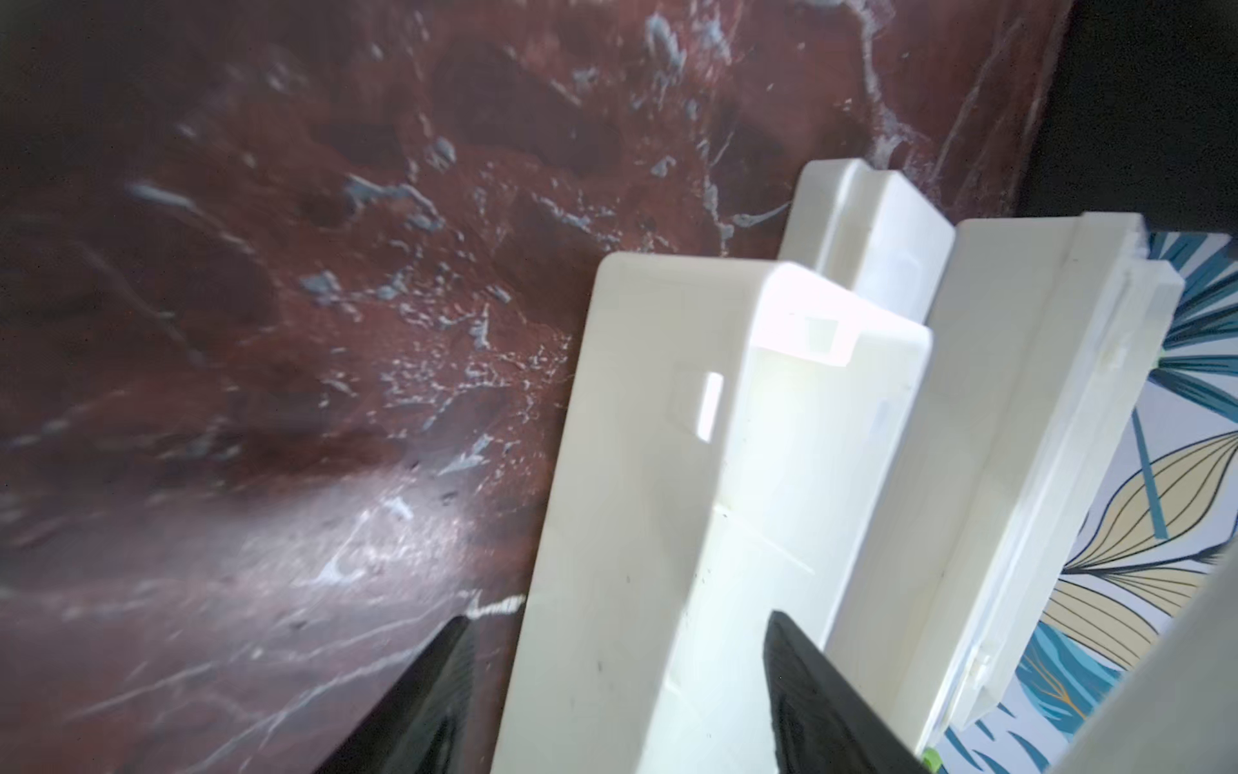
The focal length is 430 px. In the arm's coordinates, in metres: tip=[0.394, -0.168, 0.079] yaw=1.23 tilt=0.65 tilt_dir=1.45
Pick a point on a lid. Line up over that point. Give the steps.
Lid: at (703, 468)
Going straight down, the gripper lands at: (507, 501)
Error right in the picture ≈ 0.020 m
Error up in the picture ≈ 0.033 m
Picture right, in the arm's axes = (cos(yaw), sin(yaw)) = (cos(1.23), sin(1.23)) = (0.334, 0.942)
Picture up, in the arm's axes = (-sin(yaw), cos(yaw)) = (-0.942, 0.334)
Move = error right × picture right + error up × picture up = 0.020 × (0.334, 0.942) + 0.033 × (-0.942, 0.334) = (-0.024, 0.030) m
Target = tip + move = (0.394, -0.168) + (-0.024, 0.030) = (0.370, -0.138) m
Distance to move = √((-0.024)² + 0.030²) = 0.038 m
Lined up before the move (within 0.02 m)? 0.038 ≥ 0.02, so no
